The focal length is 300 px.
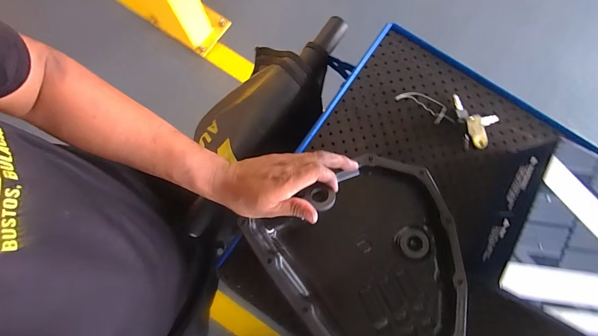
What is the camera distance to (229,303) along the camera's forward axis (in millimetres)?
1300

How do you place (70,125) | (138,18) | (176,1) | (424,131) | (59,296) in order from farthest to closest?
(138,18)
(176,1)
(424,131)
(70,125)
(59,296)

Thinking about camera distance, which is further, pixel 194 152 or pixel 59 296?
pixel 194 152

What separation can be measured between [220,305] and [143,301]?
104.8cm

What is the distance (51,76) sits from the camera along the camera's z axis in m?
0.30

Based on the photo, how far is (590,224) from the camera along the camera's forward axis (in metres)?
0.35

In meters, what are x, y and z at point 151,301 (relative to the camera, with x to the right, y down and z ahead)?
(-0.165, 0.149, 0.338)

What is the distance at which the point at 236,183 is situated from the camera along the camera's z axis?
366 millimetres

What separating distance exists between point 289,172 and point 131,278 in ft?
0.65

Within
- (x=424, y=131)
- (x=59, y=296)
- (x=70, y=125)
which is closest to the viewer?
(x=59, y=296)

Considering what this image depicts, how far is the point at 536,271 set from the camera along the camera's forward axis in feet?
1.13

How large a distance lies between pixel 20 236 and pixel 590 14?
99.29 inches

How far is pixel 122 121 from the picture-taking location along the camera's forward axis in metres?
0.34

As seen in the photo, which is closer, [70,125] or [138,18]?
[70,125]

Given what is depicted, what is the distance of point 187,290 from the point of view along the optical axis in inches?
18.69

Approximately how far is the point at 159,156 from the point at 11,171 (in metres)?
0.16

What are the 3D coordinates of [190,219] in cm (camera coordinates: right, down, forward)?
(-16.8, 8.0, 47.1)

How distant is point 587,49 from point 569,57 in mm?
83

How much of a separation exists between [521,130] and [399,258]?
26.5cm

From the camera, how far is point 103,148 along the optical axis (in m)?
0.35

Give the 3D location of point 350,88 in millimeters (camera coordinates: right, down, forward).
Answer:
(78, -121, 461)

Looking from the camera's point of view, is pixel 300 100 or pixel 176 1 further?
pixel 176 1

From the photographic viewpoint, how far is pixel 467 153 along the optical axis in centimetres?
44.5
